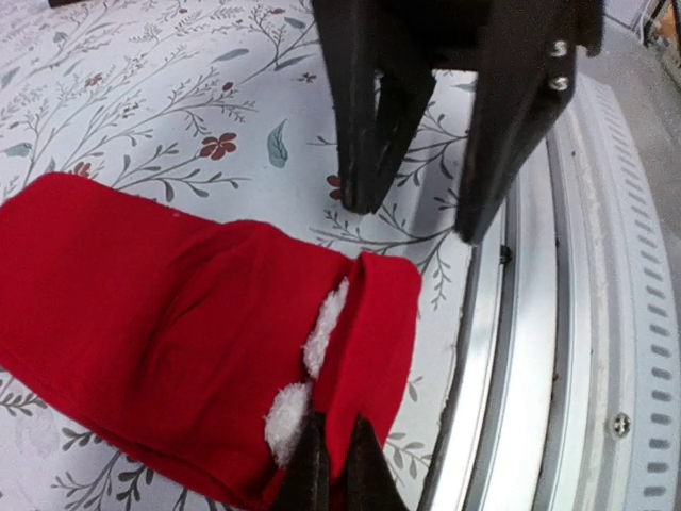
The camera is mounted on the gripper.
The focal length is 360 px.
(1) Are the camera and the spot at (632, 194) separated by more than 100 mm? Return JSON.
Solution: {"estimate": true}
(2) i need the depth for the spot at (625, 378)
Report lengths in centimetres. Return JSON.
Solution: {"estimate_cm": 11.6}
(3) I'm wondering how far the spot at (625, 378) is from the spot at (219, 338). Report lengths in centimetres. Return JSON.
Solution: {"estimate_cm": 16.3}
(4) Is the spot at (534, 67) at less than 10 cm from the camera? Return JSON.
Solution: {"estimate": true}
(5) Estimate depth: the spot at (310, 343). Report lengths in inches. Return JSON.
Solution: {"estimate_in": 4.0}
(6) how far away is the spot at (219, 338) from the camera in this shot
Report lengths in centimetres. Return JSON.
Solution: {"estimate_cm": 10.2}
